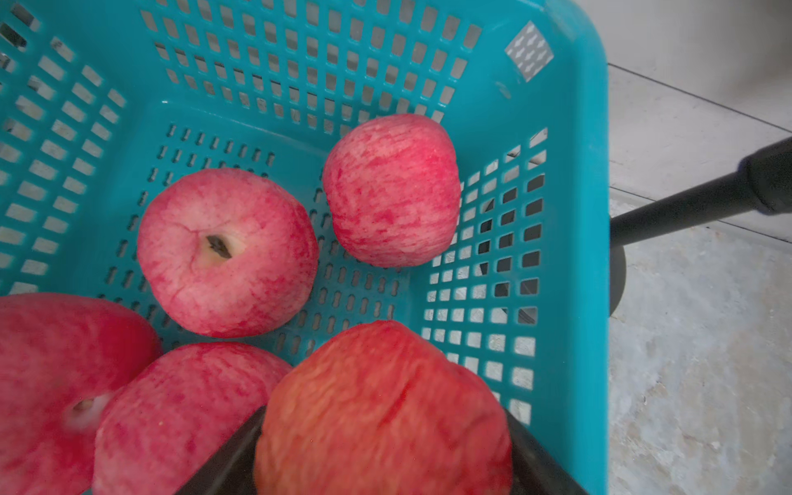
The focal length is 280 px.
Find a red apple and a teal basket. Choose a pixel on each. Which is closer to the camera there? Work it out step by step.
Red apple: at (392, 172), depth ~ 11.9 cm
Teal basket: at (147, 91), depth ~ 16.7 cm
Depths: 11.9 < 16.7
Closer to the camera: red apple
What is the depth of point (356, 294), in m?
0.174
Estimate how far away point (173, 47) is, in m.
0.147
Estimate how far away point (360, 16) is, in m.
0.122
